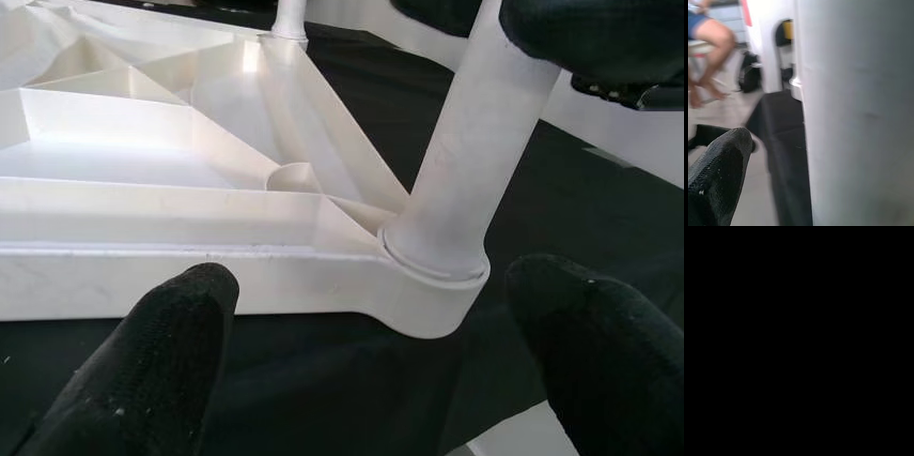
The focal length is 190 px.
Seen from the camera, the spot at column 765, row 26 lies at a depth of 0.94 meters.
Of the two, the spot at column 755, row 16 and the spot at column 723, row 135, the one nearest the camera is the spot at column 723, row 135.
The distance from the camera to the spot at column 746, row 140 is 0.09 meters.
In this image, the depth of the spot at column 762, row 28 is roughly 0.94 meters.
